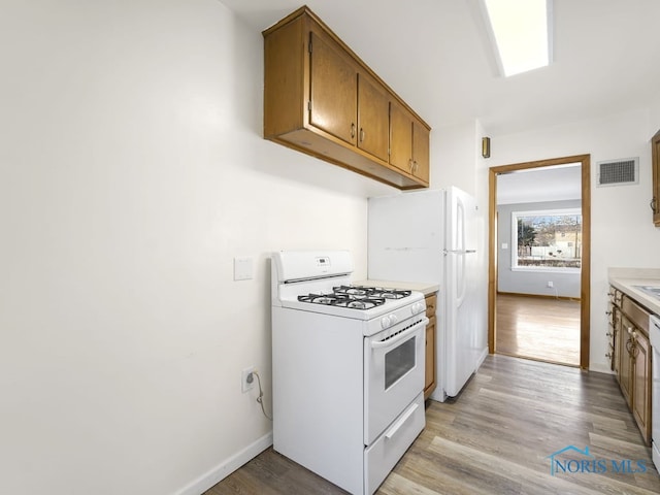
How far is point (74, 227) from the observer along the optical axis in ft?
3.74

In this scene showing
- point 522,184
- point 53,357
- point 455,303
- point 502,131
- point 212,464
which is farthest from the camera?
point 522,184

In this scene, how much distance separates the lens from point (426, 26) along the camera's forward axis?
179 cm

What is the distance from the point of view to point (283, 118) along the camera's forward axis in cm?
173

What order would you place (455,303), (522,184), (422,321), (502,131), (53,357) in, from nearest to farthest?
(53,357) → (422,321) → (455,303) → (502,131) → (522,184)

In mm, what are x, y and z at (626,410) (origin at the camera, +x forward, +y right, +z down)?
(2275, 2169, 1196)

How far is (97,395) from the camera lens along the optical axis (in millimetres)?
1194

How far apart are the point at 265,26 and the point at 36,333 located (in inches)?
72.3

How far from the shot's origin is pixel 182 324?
146 cm

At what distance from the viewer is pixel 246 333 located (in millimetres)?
1764

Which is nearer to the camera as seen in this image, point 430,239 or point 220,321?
point 220,321

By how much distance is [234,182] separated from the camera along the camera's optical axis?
66.7 inches

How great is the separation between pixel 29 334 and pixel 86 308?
17 cm

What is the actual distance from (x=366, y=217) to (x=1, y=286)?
2.32 metres

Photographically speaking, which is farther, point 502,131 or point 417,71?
point 502,131

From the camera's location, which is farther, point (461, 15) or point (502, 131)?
point (502, 131)

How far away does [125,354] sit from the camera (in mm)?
1269

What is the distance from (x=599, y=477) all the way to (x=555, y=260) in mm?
6980

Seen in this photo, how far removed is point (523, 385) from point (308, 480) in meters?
2.12

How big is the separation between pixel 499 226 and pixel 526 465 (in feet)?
23.4

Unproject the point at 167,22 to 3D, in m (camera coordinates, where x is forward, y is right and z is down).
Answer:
(1.42, -0.74, -1.03)

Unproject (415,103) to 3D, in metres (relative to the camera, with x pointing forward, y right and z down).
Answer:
(2.72, 0.74, -1.26)

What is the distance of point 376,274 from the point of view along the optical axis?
9.08 feet
